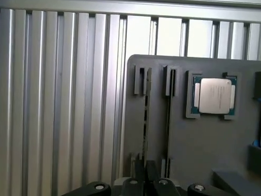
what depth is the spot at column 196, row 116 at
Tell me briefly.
25.2cm from the camera.
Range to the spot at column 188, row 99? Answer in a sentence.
It's about 25.1cm away.
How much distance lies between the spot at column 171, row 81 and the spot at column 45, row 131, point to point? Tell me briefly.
Around 17.1cm.
